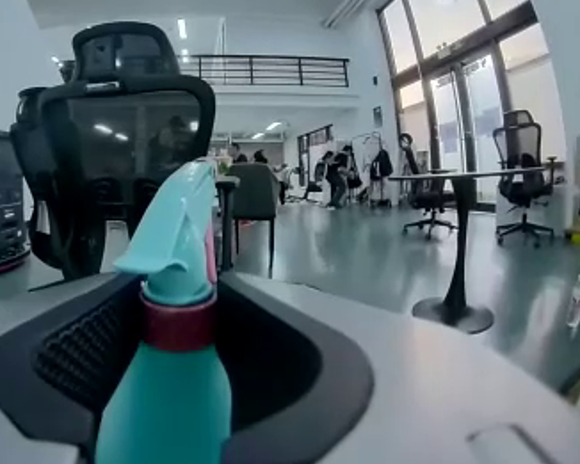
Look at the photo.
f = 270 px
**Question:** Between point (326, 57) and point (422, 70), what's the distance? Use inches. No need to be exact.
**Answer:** 89 in.

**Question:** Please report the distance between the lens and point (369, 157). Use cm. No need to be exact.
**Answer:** 545 cm.

